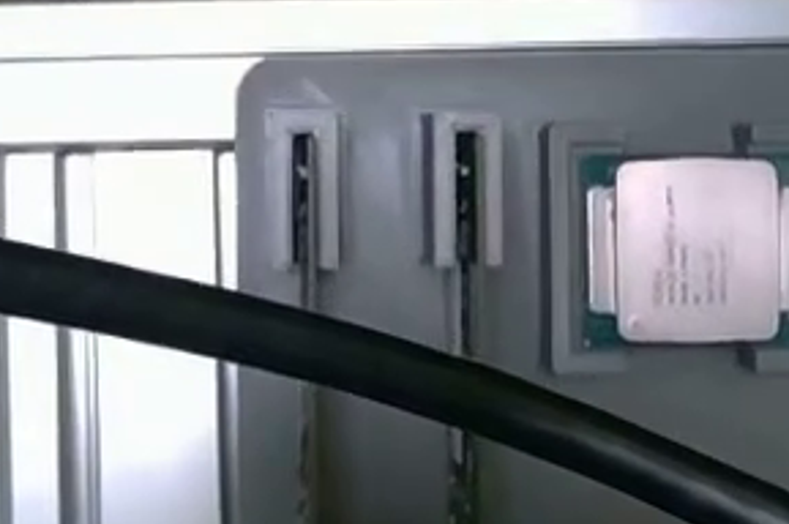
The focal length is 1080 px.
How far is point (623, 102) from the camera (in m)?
0.260
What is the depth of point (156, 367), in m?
0.269
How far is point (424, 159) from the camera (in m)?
0.253
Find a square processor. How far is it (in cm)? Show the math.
Pixel: (694, 236)
Edge pixels: (694, 159), (694, 342)
Size in the image = 342 - 159 = 183 px
Real size ~ 4.2 cm
Depth = focal length * real size / size in the image = 1080 * 4.2 / 183 = 24.8 cm
